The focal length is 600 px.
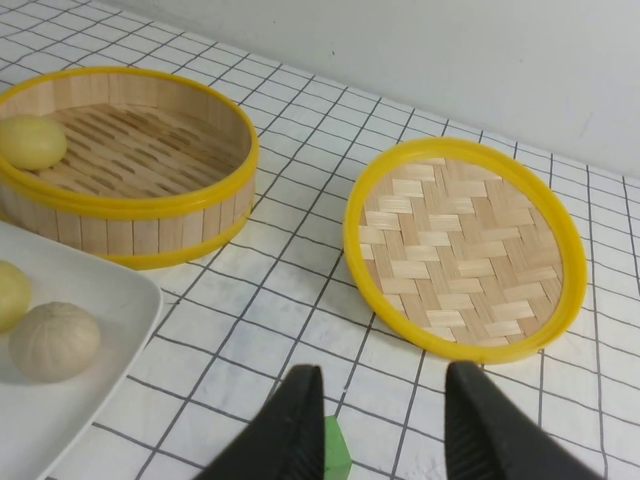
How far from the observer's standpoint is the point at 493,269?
0.546 metres

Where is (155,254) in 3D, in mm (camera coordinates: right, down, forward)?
(-132, 12, 495)

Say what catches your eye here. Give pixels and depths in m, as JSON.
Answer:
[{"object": "green cube", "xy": [336, 450], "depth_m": 0.358}]

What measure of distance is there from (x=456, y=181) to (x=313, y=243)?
0.151 m

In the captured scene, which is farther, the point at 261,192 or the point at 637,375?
the point at 261,192

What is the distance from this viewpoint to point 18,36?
79.1 cm

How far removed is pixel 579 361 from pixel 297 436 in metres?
0.474

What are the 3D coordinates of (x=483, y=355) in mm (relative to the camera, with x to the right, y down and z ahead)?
(130, 92, 474)

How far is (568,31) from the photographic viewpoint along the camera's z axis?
69.4 centimetres

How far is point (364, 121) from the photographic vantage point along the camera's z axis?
2.549 feet

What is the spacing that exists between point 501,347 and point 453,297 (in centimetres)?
6.0

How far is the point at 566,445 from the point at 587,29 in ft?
1.588

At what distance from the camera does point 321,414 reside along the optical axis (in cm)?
10.9

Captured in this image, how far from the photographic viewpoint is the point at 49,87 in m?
0.590

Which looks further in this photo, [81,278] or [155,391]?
[81,278]

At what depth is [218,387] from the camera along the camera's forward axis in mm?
424

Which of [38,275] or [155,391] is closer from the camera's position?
[155,391]

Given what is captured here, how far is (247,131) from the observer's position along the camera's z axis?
576 millimetres
